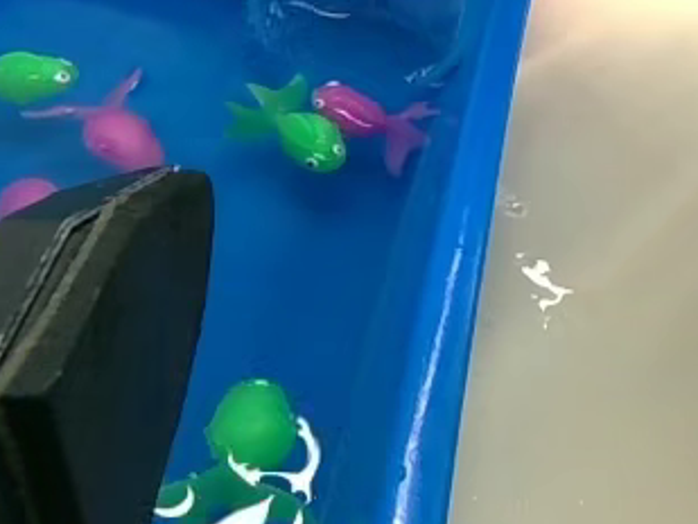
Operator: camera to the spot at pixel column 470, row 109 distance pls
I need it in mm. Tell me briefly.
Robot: The spot at pixel column 470, row 109 sits 193 millimeters from the camera.
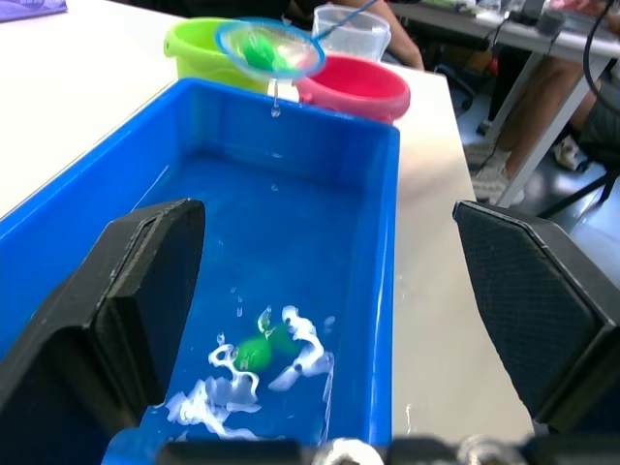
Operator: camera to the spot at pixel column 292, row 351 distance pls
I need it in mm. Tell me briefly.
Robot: The spot at pixel column 292, row 351 sits 218 millimeters from the camera.
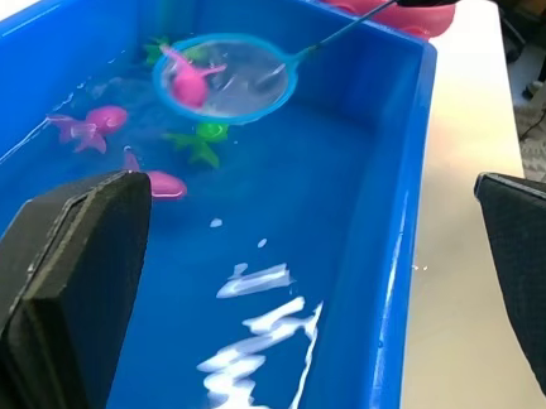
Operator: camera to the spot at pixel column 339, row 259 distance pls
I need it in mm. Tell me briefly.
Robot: The spot at pixel column 339, row 259 sits 242 millimeters from the camera.
